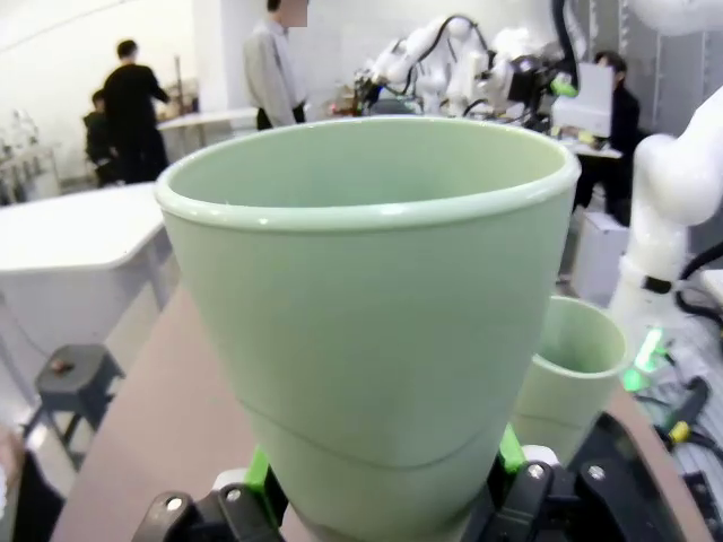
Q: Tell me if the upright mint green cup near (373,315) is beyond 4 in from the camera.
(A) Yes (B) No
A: B
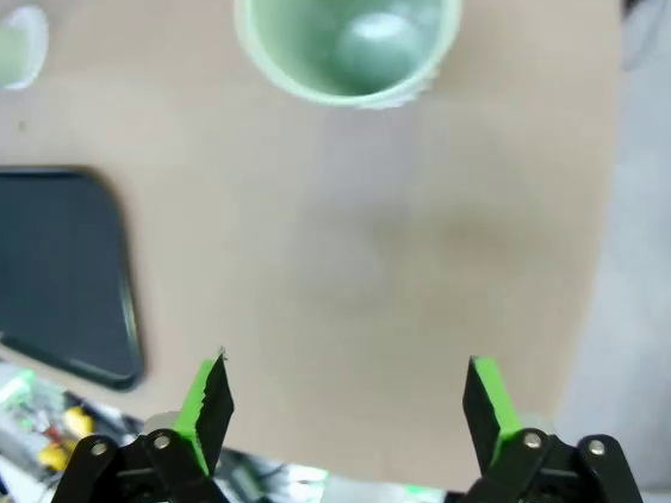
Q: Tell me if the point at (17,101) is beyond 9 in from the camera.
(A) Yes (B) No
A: A
